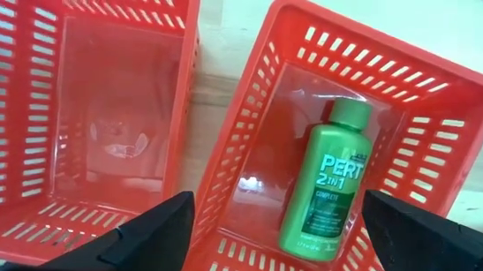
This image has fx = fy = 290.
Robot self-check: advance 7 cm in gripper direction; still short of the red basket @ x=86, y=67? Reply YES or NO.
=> YES
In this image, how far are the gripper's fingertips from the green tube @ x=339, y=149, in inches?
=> 2.6
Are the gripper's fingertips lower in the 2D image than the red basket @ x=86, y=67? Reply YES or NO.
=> YES
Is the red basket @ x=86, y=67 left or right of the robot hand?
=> left
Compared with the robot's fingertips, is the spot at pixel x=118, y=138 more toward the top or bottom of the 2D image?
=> top
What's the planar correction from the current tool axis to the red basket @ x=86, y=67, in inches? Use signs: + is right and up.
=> (-4.9, 1.8)
